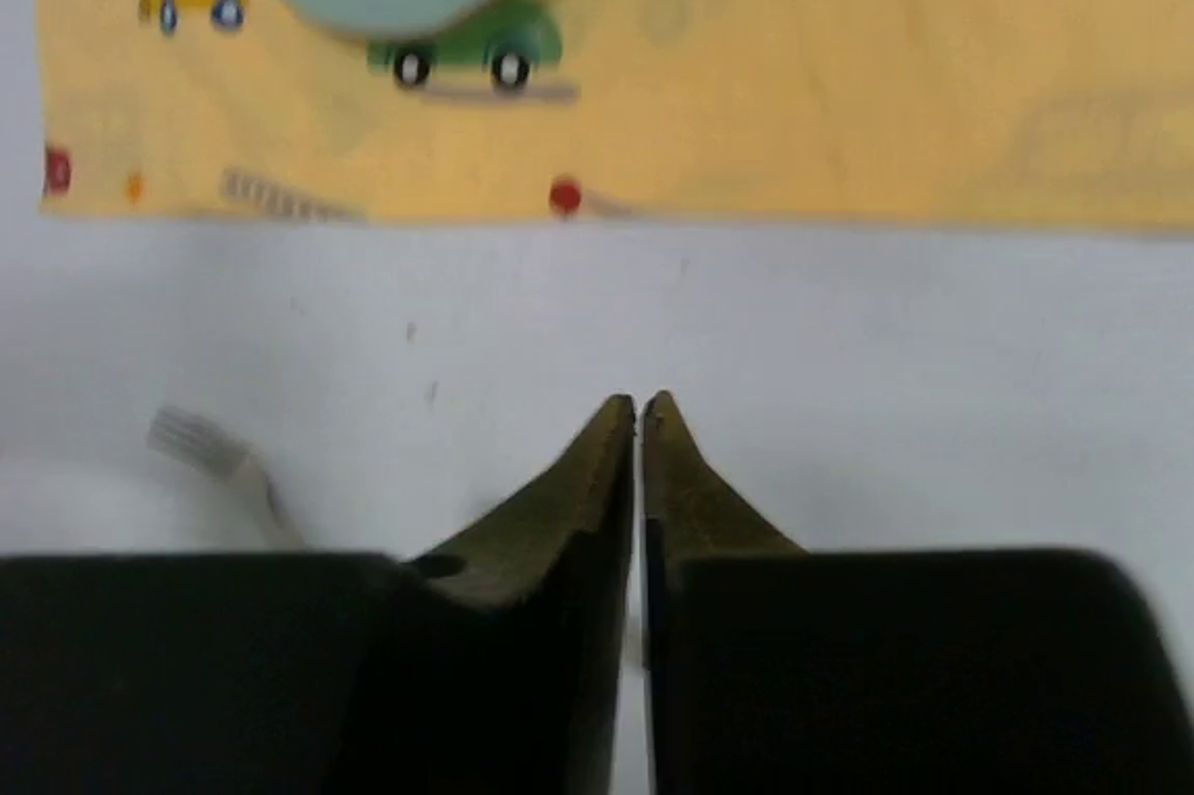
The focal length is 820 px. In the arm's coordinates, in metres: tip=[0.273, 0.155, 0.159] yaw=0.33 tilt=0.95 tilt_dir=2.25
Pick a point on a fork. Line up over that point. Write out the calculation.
Fork: pixel (187, 436)
Going straight down, the gripper lands at: (831, 359)
Gap right in the image ≈ -0.326 m
Gap up in the image ≈ -0.045 m
Image right, in the arm's axes = (cos(yaw), sin(yaw)) = (cos(0.33), sin(0.33)) = (0.946, 0.324)
Image up, in the arm's axes = (-sin(yaw), cos(yaw)) = (-0.324, 0.946)
Move = gap right × image right + gap up × image up = -0.326 × (0.946, 0.324) + (-0.045) × (-0.324, 0.946) = (-0.294, -0.148) m
Target = tip + move = (0.273, 0.155) + (-0.294, -0.148) = (-0.021, 0.007) m
Distance to move = √((-0.294)² + (-0.148)²) = 0.329 m
Lined up already (within 0.02 m)? 0.329 ≥ 0.02, so no
